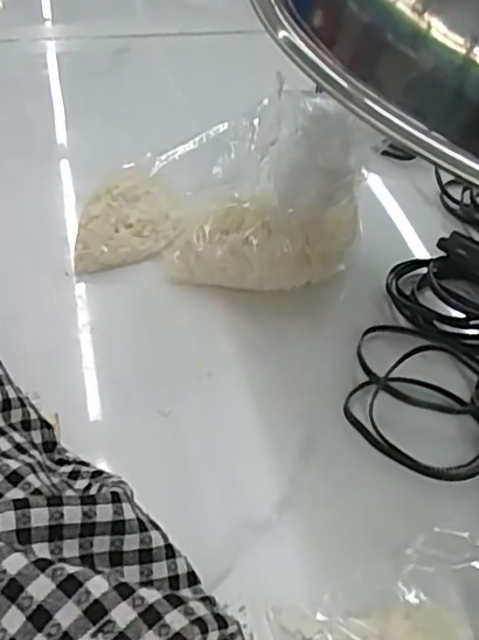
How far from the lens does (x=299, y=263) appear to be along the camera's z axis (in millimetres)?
354

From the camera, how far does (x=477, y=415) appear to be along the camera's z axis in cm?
32.2

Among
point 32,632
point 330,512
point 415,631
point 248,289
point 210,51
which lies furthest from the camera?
point 210,51

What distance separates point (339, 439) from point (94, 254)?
0.16 metres

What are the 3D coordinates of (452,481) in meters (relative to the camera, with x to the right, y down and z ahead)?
(0.093, 0.070, 0.302)

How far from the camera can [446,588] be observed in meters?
0.26

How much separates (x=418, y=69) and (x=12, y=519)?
7.01 inches

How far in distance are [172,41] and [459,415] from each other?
1.377 feet

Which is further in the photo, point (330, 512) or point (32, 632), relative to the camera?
point (330, 512)

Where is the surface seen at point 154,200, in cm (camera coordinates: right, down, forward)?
(-4.8, -6.9, 38.3)

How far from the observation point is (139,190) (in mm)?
383

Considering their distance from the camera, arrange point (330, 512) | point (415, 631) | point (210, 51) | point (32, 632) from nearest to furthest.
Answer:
point (32, 632)
point (415, 631)
point (330, 512)
point (210, 51)

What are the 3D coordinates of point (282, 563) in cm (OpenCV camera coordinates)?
(1.6, 9.4, 26.7)

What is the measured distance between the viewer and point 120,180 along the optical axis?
1.261ft

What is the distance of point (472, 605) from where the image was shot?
260mm

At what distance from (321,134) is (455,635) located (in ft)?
0.72

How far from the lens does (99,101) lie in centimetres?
56.5

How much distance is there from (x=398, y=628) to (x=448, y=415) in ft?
0.34

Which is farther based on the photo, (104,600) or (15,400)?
(15,400)

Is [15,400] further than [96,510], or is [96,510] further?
[15,400]

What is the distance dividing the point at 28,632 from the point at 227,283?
0.21m

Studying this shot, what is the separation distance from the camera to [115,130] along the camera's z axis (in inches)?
23.26

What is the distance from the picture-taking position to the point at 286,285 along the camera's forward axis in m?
0.36
